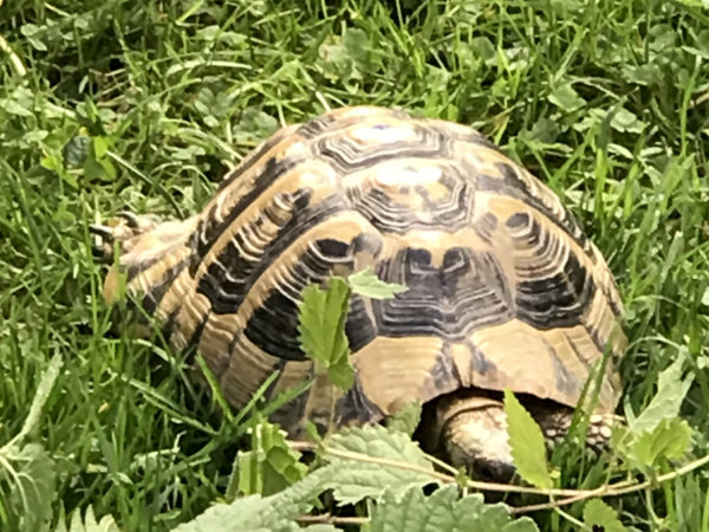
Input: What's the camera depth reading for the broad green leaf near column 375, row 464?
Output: 52.1 cm.
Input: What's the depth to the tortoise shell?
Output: The depth is 61.4 cm.
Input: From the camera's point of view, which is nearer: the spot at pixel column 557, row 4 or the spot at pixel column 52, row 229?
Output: the spot at pixel column 52, row 229
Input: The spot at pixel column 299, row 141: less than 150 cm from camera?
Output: yes
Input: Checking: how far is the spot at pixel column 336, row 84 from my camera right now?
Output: Approximately 85.3 cm.
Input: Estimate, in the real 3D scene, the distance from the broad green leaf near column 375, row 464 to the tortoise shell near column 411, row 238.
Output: Roughly 11.3 cm in a straight line.
